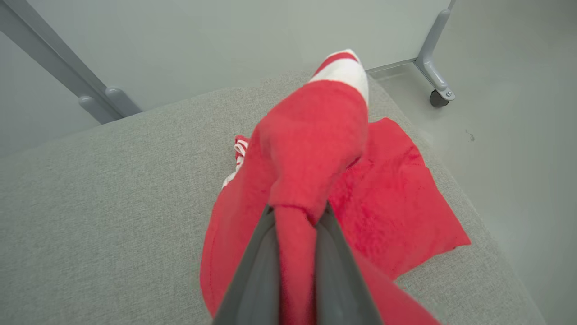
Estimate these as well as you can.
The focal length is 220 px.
Depth of the point at (416,98) from the viewer (centimeters)? Round it. Spell it out.
Answer: Eighty-seven centimetres.
closer one? the point at (359,188) / the point at (210,49)
Answer: The point at (359,188).
Quick one: depth of the point at (144,262) (centimeters)? Round it. Spell it out.
Answer: Twenty-two centimetres.
Does the point at (287,29) or the point at (201,95) sit farther from the camera?
Answer: The point at (287,29).
what is distance of the point at (87,55) to the camera
I need it in centimeters. Round it. Spell it out.
Answer: Forty-five centimetres.
Estimate how far the point at (144,262) lies from the point at (287,29) in the physical scene. I need it in centimeters. Round it. Spell it out.
Answer: Fifty-six centimetres.
What is the distance between the point at (87,55) and the point at (416,98), measured point to point (centimeters)? Round it. Spell it out.
Answer: One hundred two centimetres.
